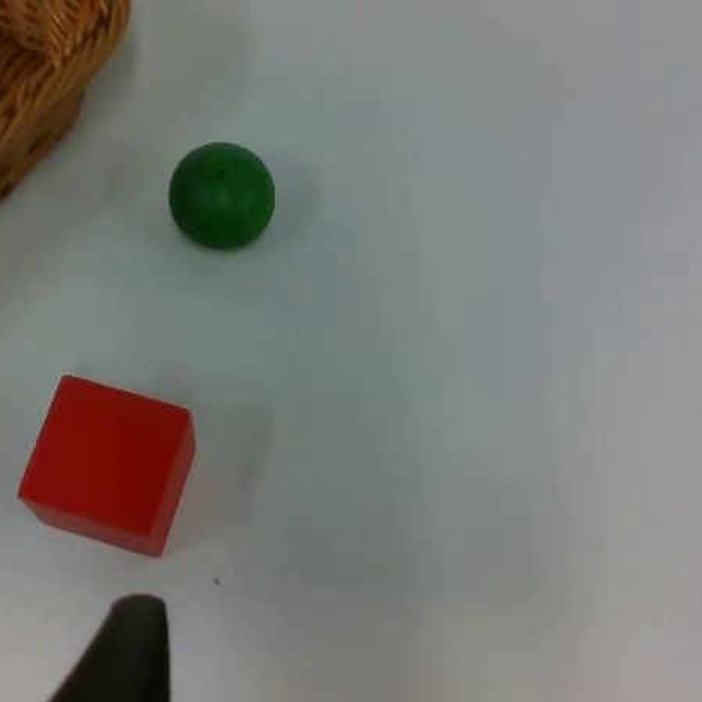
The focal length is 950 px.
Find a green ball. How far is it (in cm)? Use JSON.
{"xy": [223, 195], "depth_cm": 38.5}
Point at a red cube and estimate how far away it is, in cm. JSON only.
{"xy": [106, 462], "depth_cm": 33.5}
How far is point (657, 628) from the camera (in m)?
0.359
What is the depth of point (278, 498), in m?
0.379
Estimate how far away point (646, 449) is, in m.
0.383
